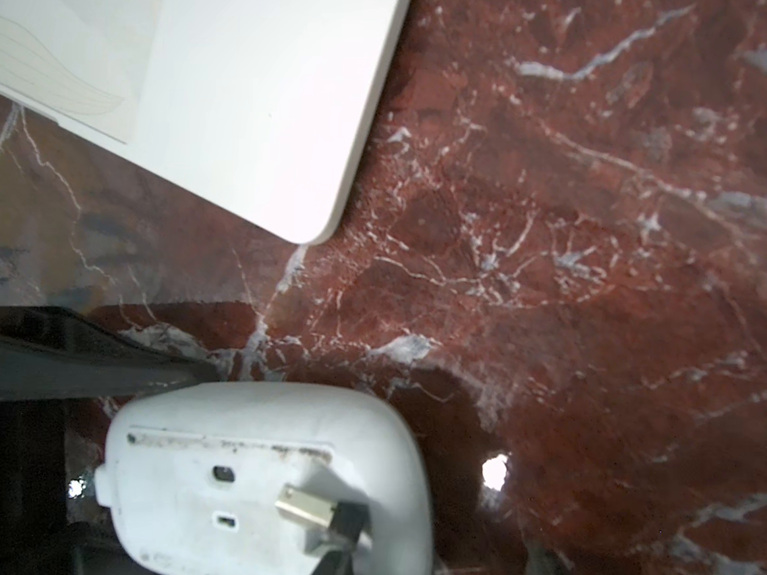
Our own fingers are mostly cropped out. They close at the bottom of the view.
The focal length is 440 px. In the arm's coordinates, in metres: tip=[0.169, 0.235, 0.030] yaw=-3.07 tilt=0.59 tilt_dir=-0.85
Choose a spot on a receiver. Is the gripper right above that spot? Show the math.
Receiver: at (319, 514)
Spot straight below the gripper: (473, 526)
Error right in the picture ≈ -0.026 m
Error up in the picture ≈ 0.010 m
Picture right, in the arm's axes = (cos(yaw), sin(yaw)) = (cos(-3.07), sin(-3.07)) = (-0.997, -0.072)
Picture up, in the arm's axes = (-sin(yaw), cos(yaw)) = (0.072, -0.997)
Move = error right × picture right + error up × picture up = -0.026 × (-0.997, -0.072) + 0.010 × (0.072, -0.997) = (0.027, -0.008) m
New position = tip + move = (0.169, 0.235) + (0.027, -0.008) = (0.196, 0.227) m
Distance to move = √(0.027² + (-0.008)²) = 0.028 m
Lined up (within 0.02 m)? 0.028 ≥ 0.02, so no
